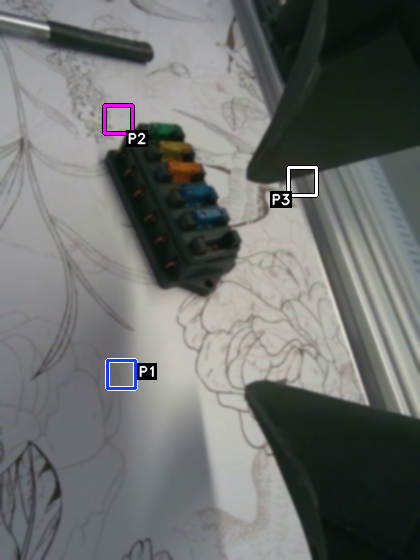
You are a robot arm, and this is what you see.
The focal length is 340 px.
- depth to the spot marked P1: 0.160 m
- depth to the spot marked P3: 0.320 m
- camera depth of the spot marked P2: 0.238 m
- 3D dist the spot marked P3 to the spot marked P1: 0.246 m
